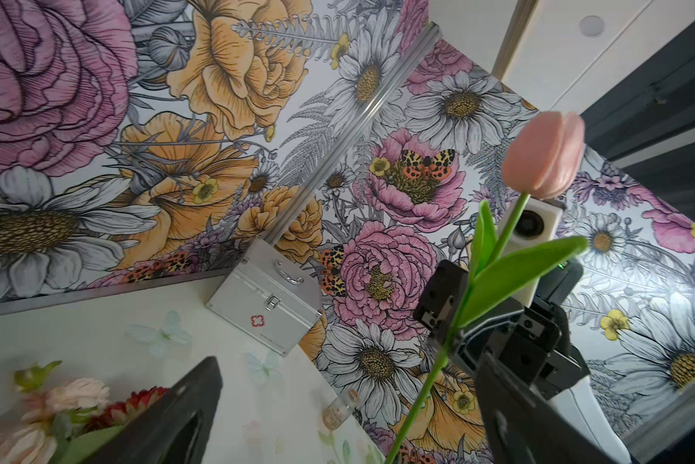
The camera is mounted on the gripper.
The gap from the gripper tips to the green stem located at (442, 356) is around 9.4 centimeters.
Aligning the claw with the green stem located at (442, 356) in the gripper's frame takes 5.8 centimeters right and 5.6 centimeters down.
